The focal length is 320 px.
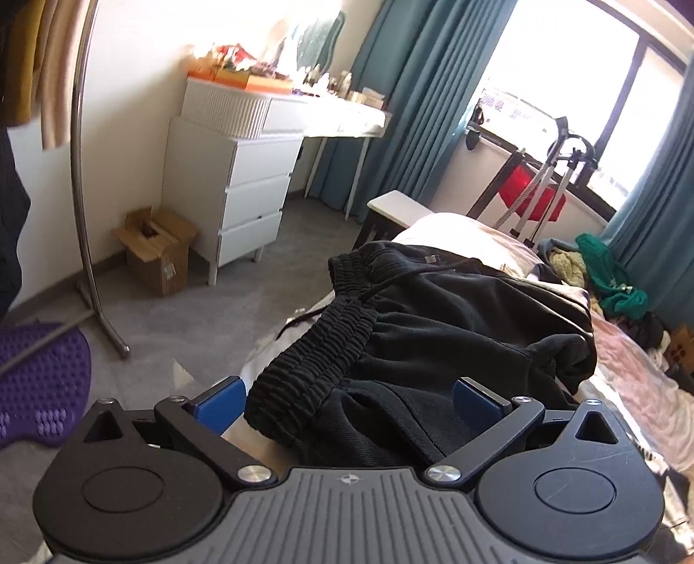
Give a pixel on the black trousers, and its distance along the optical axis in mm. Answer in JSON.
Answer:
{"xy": [456, 313], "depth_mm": 444}

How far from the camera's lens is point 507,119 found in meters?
1.72

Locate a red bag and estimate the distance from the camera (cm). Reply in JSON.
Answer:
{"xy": [531, 195], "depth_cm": 137.5}

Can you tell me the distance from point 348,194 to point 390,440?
2100 mm

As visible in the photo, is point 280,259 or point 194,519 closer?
point 194,519

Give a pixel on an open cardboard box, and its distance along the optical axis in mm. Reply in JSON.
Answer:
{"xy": [158, 254], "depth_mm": 1031}

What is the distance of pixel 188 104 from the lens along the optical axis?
0.95 metres

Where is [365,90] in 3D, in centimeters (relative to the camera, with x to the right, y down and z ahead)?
(9.1, -129.0, 165.7)

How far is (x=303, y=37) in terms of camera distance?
3.880 ft

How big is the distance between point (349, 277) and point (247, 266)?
115.7 centimetres

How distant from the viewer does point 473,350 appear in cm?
36.0

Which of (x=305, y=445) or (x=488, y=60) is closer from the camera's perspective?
(x=305, y=445)

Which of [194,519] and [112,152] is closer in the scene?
[194,519]

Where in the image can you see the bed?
(629, 369)

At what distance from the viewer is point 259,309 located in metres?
1.31

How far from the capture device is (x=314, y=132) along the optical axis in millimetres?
1250

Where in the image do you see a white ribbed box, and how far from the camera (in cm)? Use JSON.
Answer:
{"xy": [226, 111], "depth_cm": 89.4}

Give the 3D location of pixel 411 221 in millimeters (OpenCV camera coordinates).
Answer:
(278, -368, 1409)

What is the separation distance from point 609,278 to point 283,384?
1.95m

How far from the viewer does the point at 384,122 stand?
5.668 ft

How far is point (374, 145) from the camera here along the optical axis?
76.79 inches

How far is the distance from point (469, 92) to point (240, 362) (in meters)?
1.88
